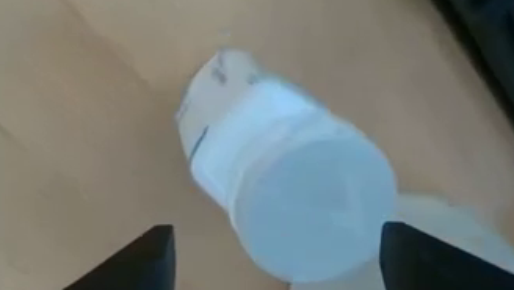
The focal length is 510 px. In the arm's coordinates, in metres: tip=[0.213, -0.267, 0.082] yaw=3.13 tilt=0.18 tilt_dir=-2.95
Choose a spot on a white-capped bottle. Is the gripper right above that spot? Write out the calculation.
White-capped bottle: pixel (285, 184)
Where the gripper would land: (280, 252)
Gap right in the picture ≈ -0.001 m
Gap up in the picture ≈ 0.019 m
Picture right, in the arm's axes = (cos(yaw), sin(yaw)) = (cos(3.13), sin(3.13)) = (-1.000, 0.012)
Picture up, in the arm's axes = (-sin(yaw), cos(yaw)) = (-0.012, -1.000)
Move = gap right × picture right + gap up × picture up = -0.001 × (-1.000, 0.012) + 0.019 × (-0.012, -1.000) = (0.001, -0.019) m
Goal = tip + move = (0.213, -0.267) + (0.001, -0.019) = (0.214, -0.286) m
Length of the move = √(0.001² + (-0.019)²) = 0.019 m
Lined up (within 0.02 m)? 0.019 < 0.02, so yes
